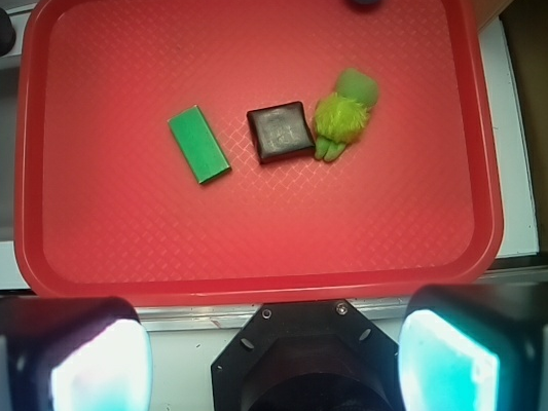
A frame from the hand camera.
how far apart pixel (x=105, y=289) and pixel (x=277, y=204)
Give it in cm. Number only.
16.0

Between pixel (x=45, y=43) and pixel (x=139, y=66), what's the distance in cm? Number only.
9.6

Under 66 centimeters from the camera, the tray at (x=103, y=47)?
yes

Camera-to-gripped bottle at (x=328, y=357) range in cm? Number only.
not found

